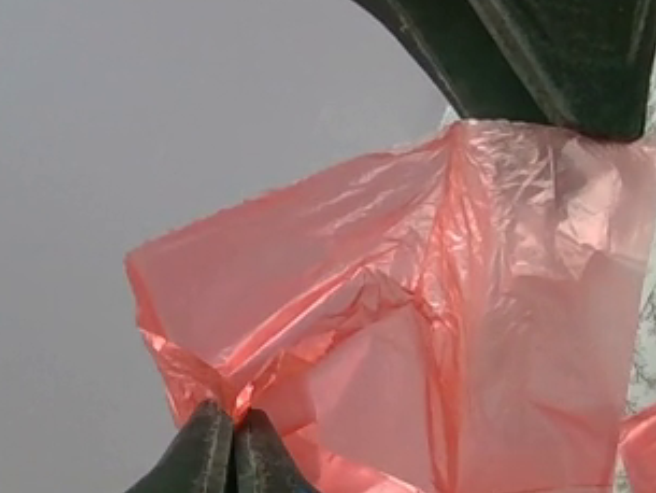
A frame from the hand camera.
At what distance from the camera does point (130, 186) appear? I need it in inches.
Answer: 27.4in.
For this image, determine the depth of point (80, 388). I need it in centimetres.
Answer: 63.9cm.
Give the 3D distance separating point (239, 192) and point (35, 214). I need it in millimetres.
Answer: 187mm.
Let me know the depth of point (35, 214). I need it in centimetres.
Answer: 64.5cm.
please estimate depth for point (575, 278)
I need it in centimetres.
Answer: 15.8cm.
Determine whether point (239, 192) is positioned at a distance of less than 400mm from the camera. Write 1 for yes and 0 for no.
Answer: 0
